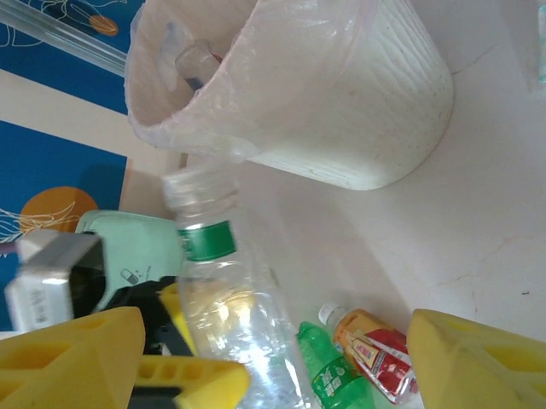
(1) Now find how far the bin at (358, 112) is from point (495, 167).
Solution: 17.5 centimeters
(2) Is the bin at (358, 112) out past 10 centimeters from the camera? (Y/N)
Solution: Y
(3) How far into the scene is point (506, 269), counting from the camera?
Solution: 32.8 centimeters
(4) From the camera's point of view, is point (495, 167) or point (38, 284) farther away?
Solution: point (495, 167)
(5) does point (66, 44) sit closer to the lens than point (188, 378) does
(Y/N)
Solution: N
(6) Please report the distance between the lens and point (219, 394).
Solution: 16.7 centimeters
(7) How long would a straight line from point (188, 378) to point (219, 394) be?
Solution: 1.8 centimeters
